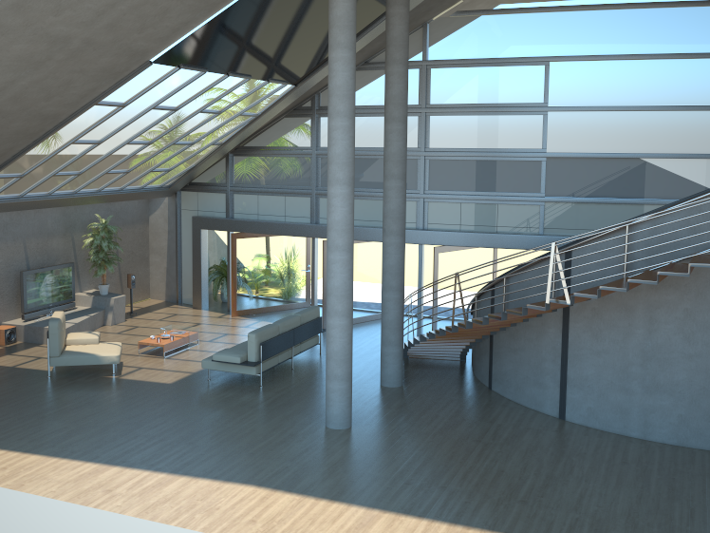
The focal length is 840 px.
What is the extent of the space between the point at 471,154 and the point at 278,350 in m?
5.87

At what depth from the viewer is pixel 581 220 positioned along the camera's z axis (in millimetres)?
16787

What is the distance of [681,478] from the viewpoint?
10558mm

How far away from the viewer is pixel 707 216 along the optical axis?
36.6 ft

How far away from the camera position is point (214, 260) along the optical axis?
22807 millimetres

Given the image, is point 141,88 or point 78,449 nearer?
point 78,449

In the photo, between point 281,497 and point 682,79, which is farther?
point 682,79

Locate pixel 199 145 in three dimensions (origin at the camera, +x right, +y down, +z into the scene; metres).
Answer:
(-3.36, -2.61, 18.02)

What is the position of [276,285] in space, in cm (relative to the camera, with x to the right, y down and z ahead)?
(-190, 46, 2039)

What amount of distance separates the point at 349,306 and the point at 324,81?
296 inches

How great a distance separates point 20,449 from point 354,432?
449 centimetres

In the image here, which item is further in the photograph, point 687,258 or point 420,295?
point 420,295

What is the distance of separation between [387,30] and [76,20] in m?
5.21

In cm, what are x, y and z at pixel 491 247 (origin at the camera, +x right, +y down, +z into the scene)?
(273, -39, 1708)

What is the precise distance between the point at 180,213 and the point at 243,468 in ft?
37.8

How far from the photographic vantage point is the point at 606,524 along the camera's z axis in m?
9.22

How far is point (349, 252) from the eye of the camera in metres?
11.7

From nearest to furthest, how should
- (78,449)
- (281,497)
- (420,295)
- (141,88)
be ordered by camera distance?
(281,497)
(78,449)
(141,88)
(420,295)

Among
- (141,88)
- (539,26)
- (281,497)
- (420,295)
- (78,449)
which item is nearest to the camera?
(281,497)

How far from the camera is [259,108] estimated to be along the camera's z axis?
17424mm

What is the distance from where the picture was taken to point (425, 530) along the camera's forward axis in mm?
8969

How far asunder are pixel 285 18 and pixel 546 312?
606 centimetres

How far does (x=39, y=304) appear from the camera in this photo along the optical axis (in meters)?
17.4
